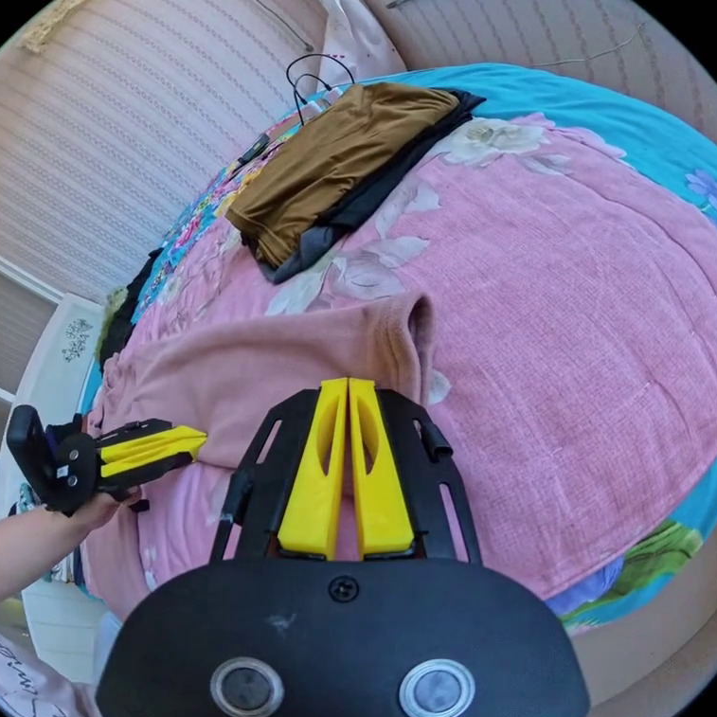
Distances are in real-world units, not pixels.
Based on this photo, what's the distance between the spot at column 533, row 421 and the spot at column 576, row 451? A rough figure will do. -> Roughly 1 inch
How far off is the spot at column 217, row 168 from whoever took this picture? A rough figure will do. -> Roughly 57 inches
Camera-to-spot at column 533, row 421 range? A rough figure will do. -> Roughly 5 inches
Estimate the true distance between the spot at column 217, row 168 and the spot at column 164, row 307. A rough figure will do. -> Roughly 60 inches
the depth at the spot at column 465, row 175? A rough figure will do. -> Roughly 9 inches
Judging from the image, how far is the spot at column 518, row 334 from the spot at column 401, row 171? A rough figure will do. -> Roughly 11 inches
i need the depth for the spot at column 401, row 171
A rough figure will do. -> Roughly 12 inches
